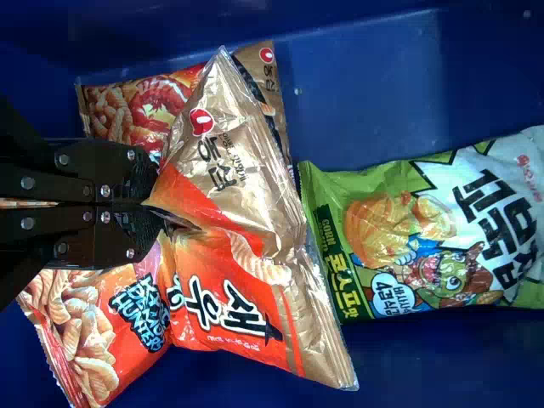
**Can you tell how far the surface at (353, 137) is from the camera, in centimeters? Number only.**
23.1

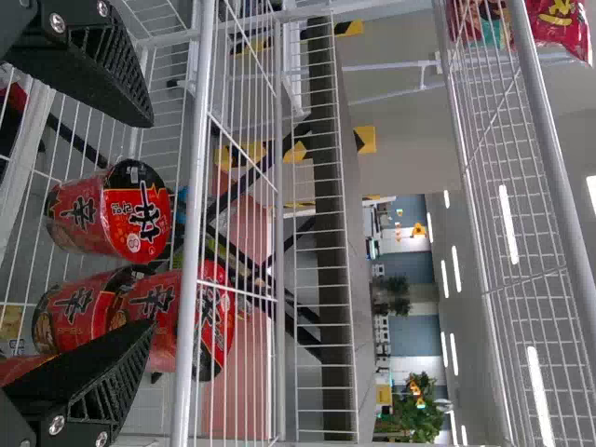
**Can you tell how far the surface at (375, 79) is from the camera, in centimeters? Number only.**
172.3

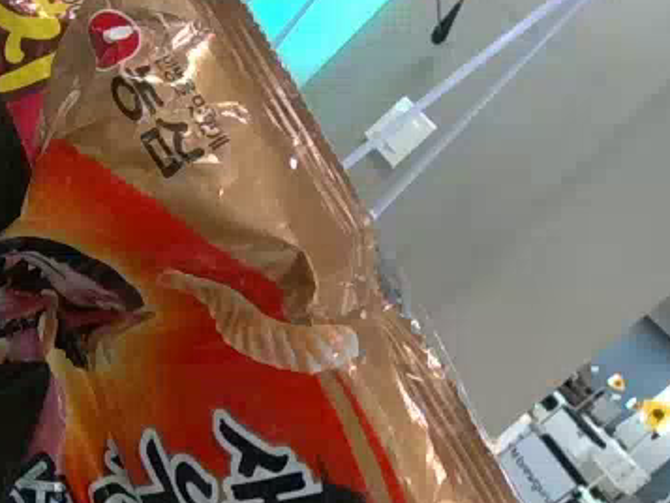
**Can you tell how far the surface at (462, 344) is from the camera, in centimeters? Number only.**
152.3

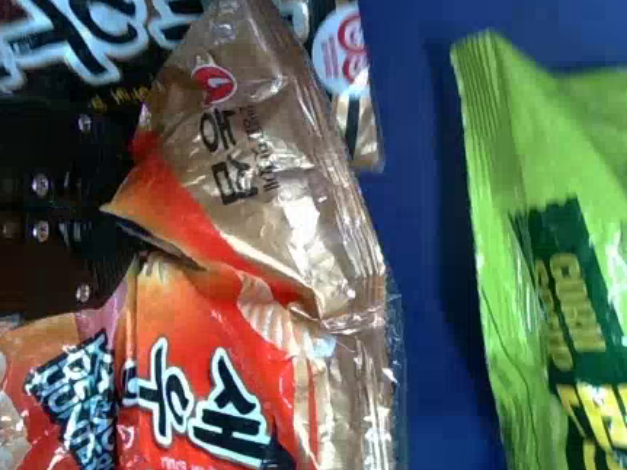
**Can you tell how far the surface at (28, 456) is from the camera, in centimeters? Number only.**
13.9

